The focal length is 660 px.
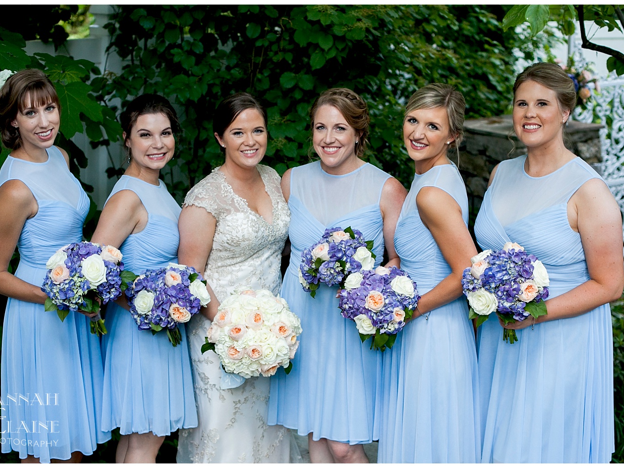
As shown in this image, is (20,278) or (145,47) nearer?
(20,278)

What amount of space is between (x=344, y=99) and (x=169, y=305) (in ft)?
4.53

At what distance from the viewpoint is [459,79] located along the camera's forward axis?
727 centimetres

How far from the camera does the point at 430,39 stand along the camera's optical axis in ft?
24.3

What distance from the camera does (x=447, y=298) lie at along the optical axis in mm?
3186

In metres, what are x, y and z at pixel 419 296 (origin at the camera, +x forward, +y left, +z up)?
(3.25, -0.53, -0.30)

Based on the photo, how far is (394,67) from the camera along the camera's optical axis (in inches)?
212

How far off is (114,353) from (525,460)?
6.92 feet

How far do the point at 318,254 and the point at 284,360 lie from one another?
21.4 inches

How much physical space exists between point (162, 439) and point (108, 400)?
386 millimetres

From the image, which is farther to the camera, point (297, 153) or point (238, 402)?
point (297, 153)

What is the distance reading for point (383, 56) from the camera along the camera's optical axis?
16.6ft

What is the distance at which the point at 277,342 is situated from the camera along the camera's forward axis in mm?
3140

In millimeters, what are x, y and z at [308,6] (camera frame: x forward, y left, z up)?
(4465, 25, 1539)

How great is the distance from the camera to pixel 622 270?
306 centimetres

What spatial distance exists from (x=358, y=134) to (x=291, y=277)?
85 centimetres

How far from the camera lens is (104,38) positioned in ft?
16.8

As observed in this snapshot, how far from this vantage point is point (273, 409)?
11.9 ft

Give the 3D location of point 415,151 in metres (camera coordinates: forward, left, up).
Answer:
(3.34, -0.52, 0.41)

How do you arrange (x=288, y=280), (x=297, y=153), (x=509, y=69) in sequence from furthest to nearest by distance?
(x=509, y=69) > (x=297, y=153) > (x=288, y=280)

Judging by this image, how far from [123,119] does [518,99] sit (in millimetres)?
2008

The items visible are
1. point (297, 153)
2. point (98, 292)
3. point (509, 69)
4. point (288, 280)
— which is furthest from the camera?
point (509, 69)

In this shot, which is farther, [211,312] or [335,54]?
[335,54]
